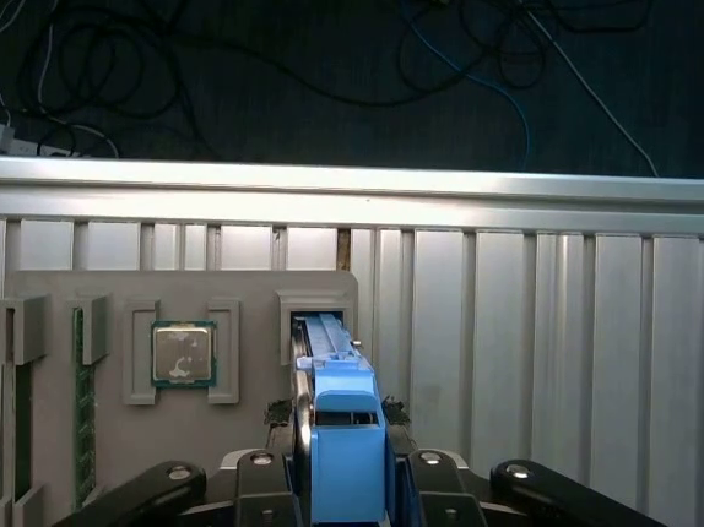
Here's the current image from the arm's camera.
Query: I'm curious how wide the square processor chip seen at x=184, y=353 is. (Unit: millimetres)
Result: Probably around 35 mm.
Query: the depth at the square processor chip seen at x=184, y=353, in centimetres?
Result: Estimated at 27.2 cm.
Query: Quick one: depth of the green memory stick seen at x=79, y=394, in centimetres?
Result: The depth is 25.7 cm.
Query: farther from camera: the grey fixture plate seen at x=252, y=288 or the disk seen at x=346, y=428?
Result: The grey fixture plate is deeper.
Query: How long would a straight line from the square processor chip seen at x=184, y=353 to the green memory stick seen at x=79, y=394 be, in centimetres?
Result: Straight line: 5.8 cm.
